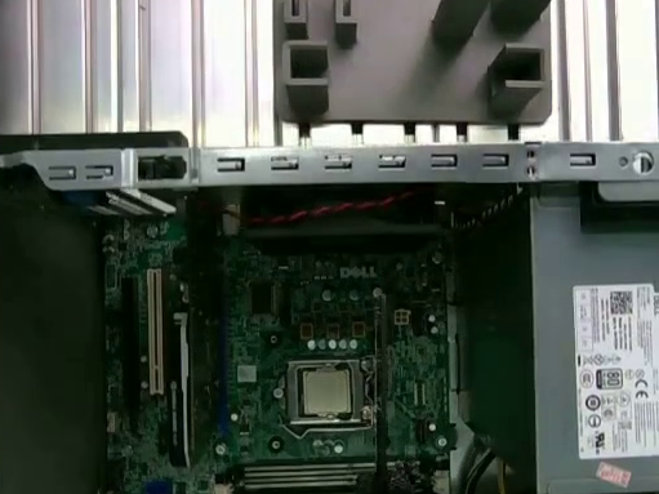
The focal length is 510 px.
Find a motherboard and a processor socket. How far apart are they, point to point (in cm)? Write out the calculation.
Motherboard: pixel (259, 366), depth: about 36.5 cm
Processor socket: pixel (325, 388), depth: about 36.2 cm
Difference in the image plane: about 4.9 cm
Depth difference = 36.5 - 36.2 = 0.3 cm
Total distance = sqrt(difference in the image plane^2 + depth difference^2) = sqrt(4.9^2 + 0.3^2) = 4.9 cm
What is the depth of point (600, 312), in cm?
23.0
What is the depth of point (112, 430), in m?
0.36
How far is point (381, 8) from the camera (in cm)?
37.8
